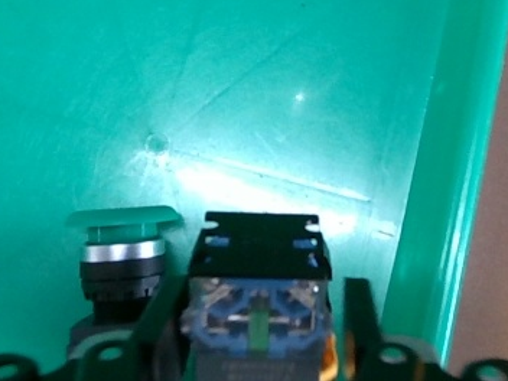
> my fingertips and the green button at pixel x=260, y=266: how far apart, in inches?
1.3in
